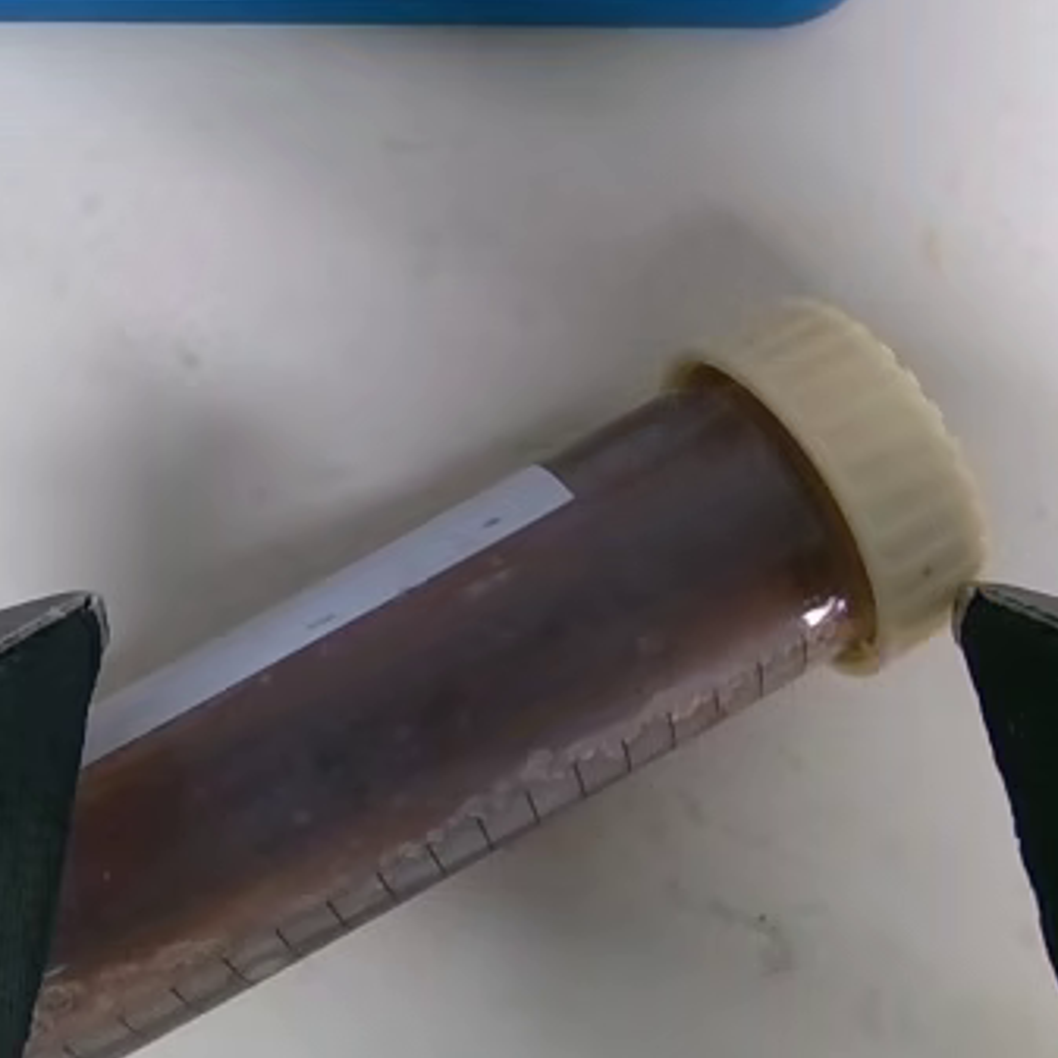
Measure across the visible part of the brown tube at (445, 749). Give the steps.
Physical span ≈ 2.3 cm
Edges: (371, 611), (497, 846)
Span in pixels = √((497 − 371)² + (846 − 611)²) = 267 px
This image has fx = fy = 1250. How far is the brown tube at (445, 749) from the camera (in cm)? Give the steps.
Depth = focal length × physical span / span in pixels = 1250 × 2.3 / 267 = 10.8 cm
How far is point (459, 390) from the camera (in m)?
0.12
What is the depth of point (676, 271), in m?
0.13
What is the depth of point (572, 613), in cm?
10.3
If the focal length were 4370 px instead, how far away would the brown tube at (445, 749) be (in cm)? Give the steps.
Depth = focal length × physical span / span in pixels = 4370 × 2.3 / 267 = 37.6 cm
